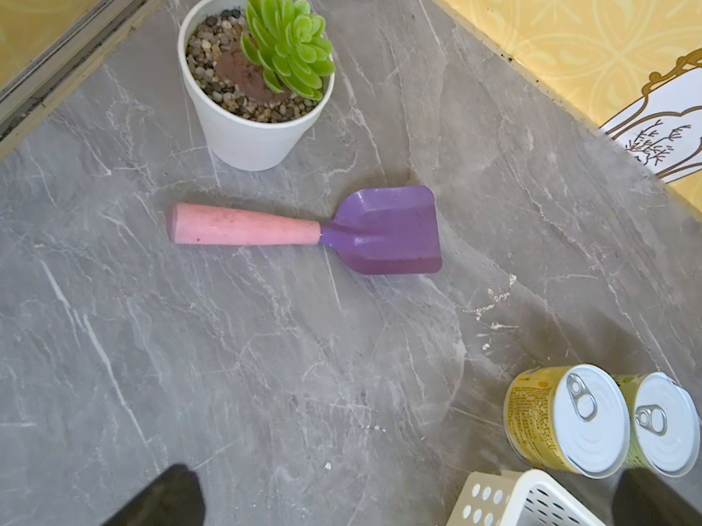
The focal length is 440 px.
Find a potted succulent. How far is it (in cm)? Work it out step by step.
Position in the image: (252, 43)
Edges: (191, 97), (331, 52)
Span in the image = sqrt((331 - 191)^2 + (97 - 52)^2) = 147 px
True span ≈ 8.5 cm
Depth = focal length * true span / span in the image = 440 * 8.5 / 147 = 25.4 cm
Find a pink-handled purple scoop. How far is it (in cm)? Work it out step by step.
Position in the image: (382, 235)
Edges: (171, 236), (437, 229)
Span in the image = sqrt((437 - 171)^2 + (236 - 229)^2) = 266 px
True span ≈ 19.8 cm
Depth = focal length * true span / span in the image = 440 * 19.8 / 266 = 32.8 cm
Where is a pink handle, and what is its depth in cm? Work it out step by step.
Position in the image: (200, 225)
Edges: (169, 222), (320, 229)
Span in the image = sqrt((320 - 169)^2 + (229 - 222)^2) = 151 px
True span ≈ 10.1 cm
Depth = focal length * true span / span in the image = 440 * 10.1 / 151 = 29.4 cm
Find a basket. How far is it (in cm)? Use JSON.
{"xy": [512, 514], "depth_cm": 26.1}
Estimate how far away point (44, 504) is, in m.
0.242
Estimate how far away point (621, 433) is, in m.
0.336
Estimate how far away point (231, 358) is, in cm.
29.9
